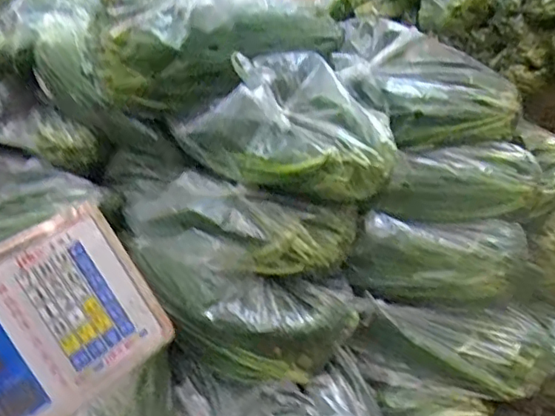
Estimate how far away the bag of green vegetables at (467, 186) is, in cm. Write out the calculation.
Edges: (375, 199), (540, 180)
Real span ≈ 27.5 cm
Apparent span = √((540 − 375)² + (199 − 180)²) = 166 px
Focal length ≈ 590 px
Distance from the camera = focal length × real span / apparent span = 590 × 27.5 / 166 = 97.7 cm
